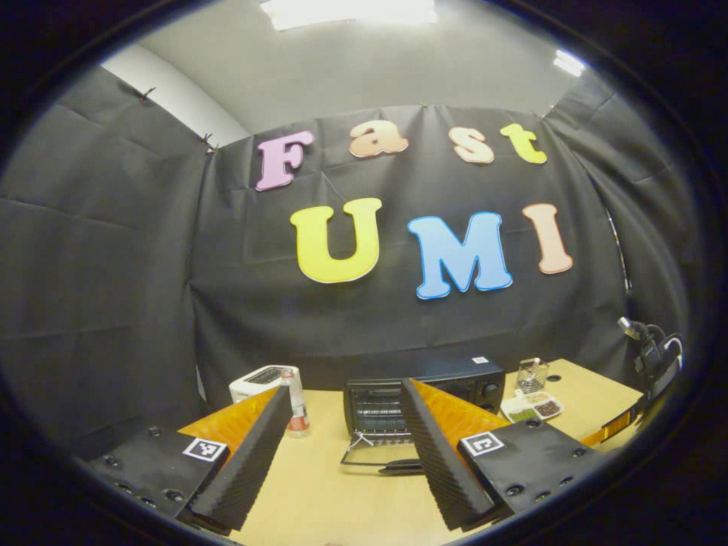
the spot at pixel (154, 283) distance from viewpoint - 66.2 cm.
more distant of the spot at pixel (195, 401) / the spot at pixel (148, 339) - The spot at pixel (195, 401).
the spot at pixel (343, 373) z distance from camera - 82.8 cm.
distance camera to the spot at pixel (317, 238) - 89.6 cm.
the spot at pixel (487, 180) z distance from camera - 87.0 cm.
